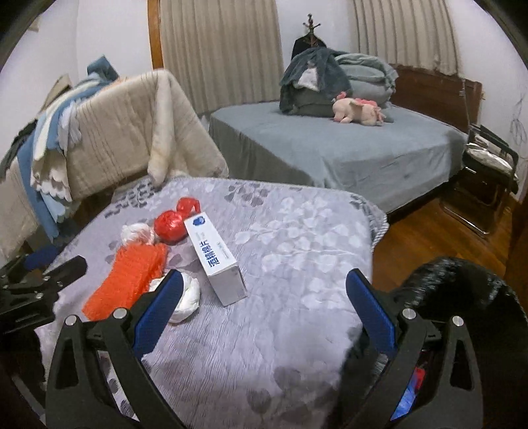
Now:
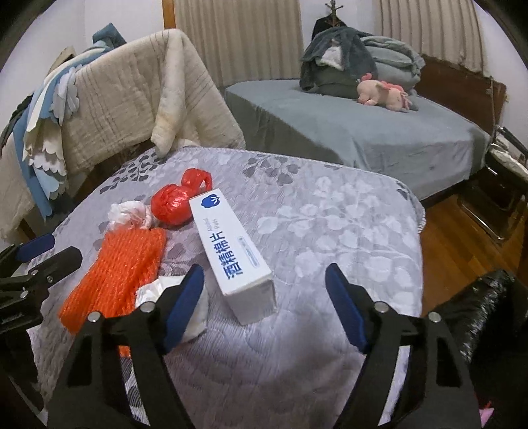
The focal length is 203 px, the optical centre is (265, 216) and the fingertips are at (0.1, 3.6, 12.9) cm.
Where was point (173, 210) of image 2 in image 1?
[171, 229]
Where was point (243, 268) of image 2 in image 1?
[220, 260]
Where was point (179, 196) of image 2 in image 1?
[175, 218]
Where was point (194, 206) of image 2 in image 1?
[188, 225]
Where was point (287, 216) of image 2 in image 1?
[257, 230]
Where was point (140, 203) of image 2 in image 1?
[145, 225]
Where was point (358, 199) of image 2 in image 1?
[315, 213]
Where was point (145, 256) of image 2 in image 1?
[152, 263]
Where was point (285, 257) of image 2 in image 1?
[254, 259]
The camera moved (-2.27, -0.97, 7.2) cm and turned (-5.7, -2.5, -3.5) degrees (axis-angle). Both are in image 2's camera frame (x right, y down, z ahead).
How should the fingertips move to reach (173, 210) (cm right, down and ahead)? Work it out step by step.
Match in image 1: (171, 229)
Lens distortion: small
With the camera's turn undone = (171, 229) rotated by (5.7, 2.5, 3.5) degrees = (182, 203)
Disparity in x = 182 - 173 = 9 px, too small to triangulate
Depth ≈ 20.8 cm
Right of the camera ≈ -10.2 cm
Down from the camera ≈ -0.6 cm
Offset = (right, down, depth) - fingertips = (-10.2, -0.6, 20.8) - (0.1, 3.6, 12.9) = (-10.3, -4.2, 7.9) cm
Between the fingers? no
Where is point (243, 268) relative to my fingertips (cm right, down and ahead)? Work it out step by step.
Match in image 1: (220, 260)
Lens distortion: small
With the camera's turn undone = (220, 260) rotated by (5.7, 2.5, 3.5) degrees = (228, 236)
Disparity in y = 236 - 268 = -32 px
Pixels from centre = 236 - 216 = 20 px
Depth = (focal length * move down - pixels from centre * move ahead) / disparity = (203 * (-0.97) - 20 * 7.2) / (-32) = (-196.91 - 144) / (-32) = -340.91 / (-32) = 10.7 cm
Right of the camera = (x - centre x) * depth / focal length = (243 - 265) * 10.7 / 203 = -1.2 cm
Down from the camera = (y - centre y) * depth / focal length = (268 - 216) * 10.7 / 203 = 2.7 cm
Offset = (right, down, depth) - fingertips = (-1.2, 2.7, 10.7) - (0.1, 3.6, 12.9) = (-1.3, -0.9, -2.2) cm
Between the fingers? maybe
